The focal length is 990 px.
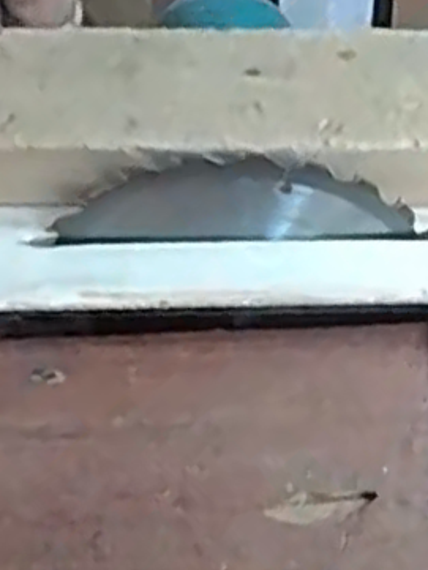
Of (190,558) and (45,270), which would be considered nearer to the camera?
(190,558)

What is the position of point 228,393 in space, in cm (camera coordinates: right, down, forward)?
(0.6, 4.3, 39.5)

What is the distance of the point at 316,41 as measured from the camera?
1.340 ft

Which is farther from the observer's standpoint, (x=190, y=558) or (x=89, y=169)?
(x=89, y=169)

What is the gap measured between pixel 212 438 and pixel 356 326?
0.253 ft

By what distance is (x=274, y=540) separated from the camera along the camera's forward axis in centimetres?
35.9

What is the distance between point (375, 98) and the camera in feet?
1.294

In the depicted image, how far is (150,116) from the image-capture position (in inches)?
15.53

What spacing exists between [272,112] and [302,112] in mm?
12

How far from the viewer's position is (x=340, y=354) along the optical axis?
1.319ft

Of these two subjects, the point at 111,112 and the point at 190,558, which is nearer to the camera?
the point at 190,558

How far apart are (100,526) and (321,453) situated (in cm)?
8.8

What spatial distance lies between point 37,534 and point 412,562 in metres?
0.140

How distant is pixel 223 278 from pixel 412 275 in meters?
0.075

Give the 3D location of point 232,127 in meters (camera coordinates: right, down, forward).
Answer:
(0.008, -0.060, 0.393)

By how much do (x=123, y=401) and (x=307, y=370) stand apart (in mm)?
74

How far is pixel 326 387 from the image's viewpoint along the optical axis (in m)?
0.394

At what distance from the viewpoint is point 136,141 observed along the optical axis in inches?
15.36

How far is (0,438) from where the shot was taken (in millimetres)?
390

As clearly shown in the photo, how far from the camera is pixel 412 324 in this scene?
1.337 ft

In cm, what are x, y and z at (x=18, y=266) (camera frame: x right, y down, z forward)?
(-7.8, -0.7, 40.6)
